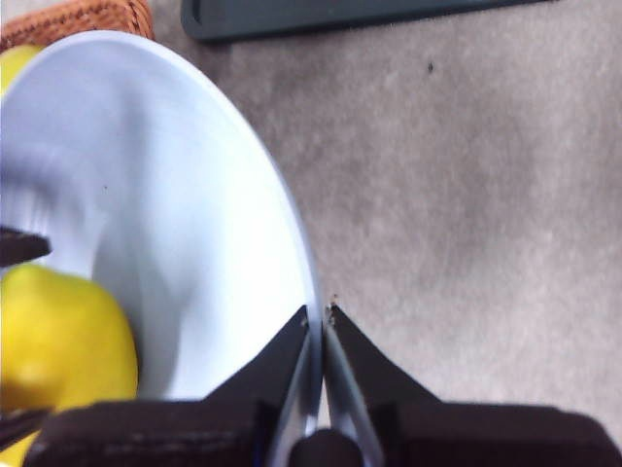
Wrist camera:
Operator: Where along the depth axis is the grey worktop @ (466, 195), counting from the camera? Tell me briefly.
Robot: Along the camera's viewing axis, the grey worktop @ (466, 195) is 226 mm out.
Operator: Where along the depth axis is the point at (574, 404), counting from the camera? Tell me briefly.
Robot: Along the camera's viewing axis, the point at (574, 404) is 197 mm out.
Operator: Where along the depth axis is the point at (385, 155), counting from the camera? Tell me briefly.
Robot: Along the camera's viewing axis, the point at (385, 155) is 250 mm out.
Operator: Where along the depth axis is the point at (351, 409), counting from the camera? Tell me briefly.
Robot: Along the camera's viewing axis, the point at (351, 409) is 88 mm out.
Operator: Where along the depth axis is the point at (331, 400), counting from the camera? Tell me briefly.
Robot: Along the camera's viewing axis, the point at (331, 400) is 114 mm out.
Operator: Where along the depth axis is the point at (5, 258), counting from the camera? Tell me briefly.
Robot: Along the camera's viewing axis, the point at (5, 258) is 180 mm out.
